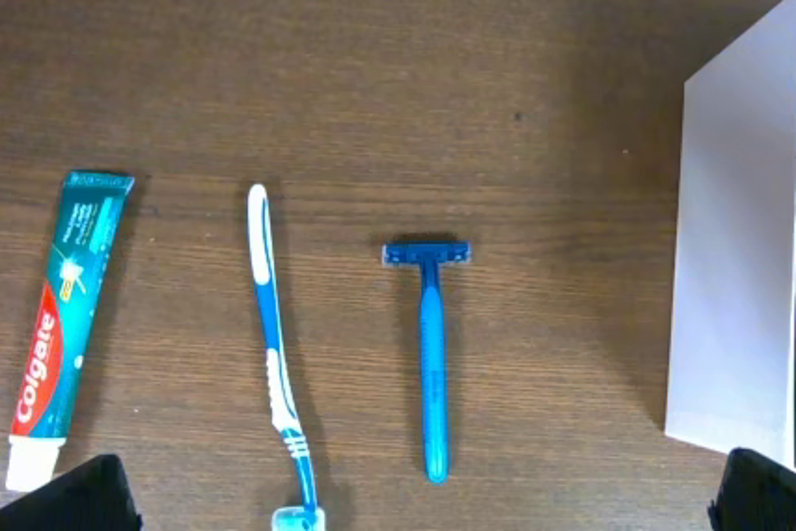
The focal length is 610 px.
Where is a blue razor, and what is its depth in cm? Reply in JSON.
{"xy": [425, 254], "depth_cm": 29.4}
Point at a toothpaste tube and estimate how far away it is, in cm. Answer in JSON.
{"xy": [96, 192], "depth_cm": 28.4}
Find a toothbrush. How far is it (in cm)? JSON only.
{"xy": [299, 522], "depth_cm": 27.3}
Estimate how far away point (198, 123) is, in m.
0.303
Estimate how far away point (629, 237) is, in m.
0.316
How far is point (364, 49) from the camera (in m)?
0.317
